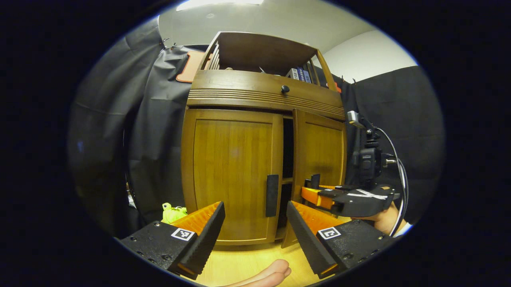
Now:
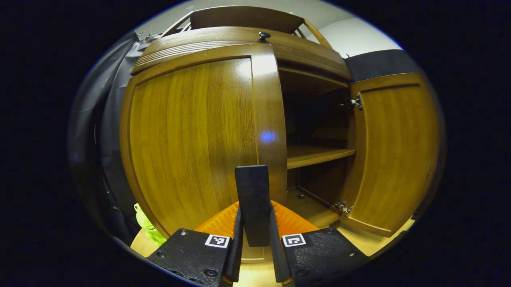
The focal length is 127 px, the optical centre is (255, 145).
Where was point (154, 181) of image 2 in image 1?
[205, 186]
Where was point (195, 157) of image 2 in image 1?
[239, 173]
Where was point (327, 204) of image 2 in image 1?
hidden
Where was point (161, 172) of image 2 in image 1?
[214, 180]
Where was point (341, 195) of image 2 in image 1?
hidden
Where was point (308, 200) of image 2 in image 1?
hidden
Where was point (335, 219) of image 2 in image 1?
hidden
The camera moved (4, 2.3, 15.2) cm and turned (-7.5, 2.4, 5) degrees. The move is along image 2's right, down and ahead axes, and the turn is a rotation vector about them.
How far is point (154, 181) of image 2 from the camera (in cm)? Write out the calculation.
Match in image 1: (205, 186)
Lens distortion: too large to triangulate
Depth: about 16.1 cm
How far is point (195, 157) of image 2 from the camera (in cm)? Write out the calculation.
Match in image 1: (239, 173)
Lens distortion: too large to triangulate
Depth: about 16.9 cm
